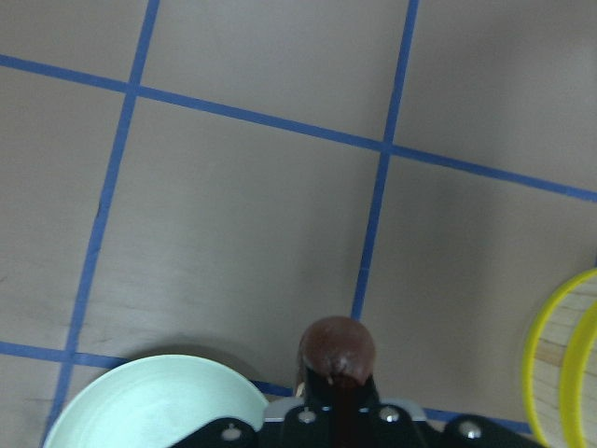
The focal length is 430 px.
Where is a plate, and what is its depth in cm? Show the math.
Pixel: (154, 401)
Edges: (70, 401), (267, 401)
Apparent span = 267 − 70 = 197 px
True span ≈ 15.7 cm
Depth = focal length × true span ÷ apparent span = 430 × 15.7 ÷ 197 = 34.3 cm
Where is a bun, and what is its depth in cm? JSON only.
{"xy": [336, 347], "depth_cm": 15.5}
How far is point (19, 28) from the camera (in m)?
0.379
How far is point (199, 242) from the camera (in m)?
0.390
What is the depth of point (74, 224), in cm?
37.7
